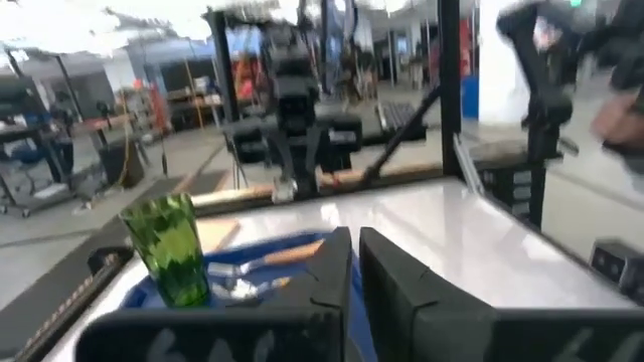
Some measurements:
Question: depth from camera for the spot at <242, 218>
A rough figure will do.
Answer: 26 inches

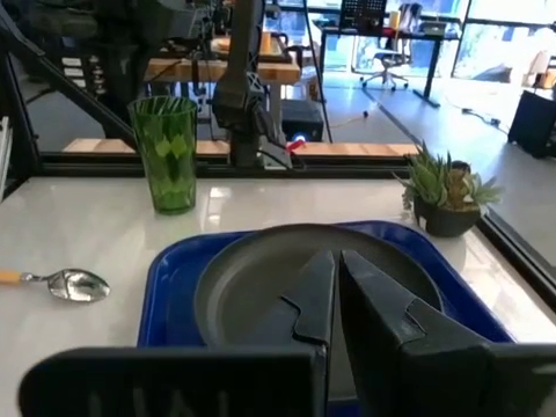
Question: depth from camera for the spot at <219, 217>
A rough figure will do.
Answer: 22 inches

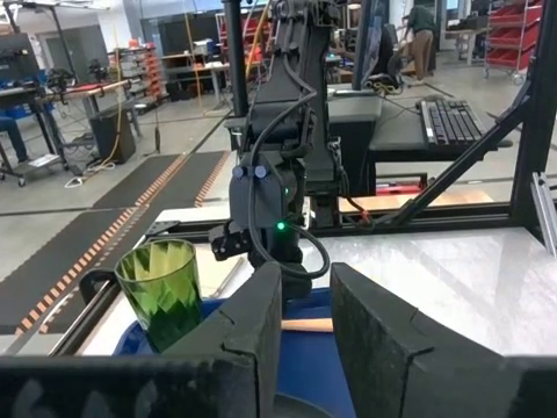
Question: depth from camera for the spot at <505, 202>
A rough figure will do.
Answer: 29 inches

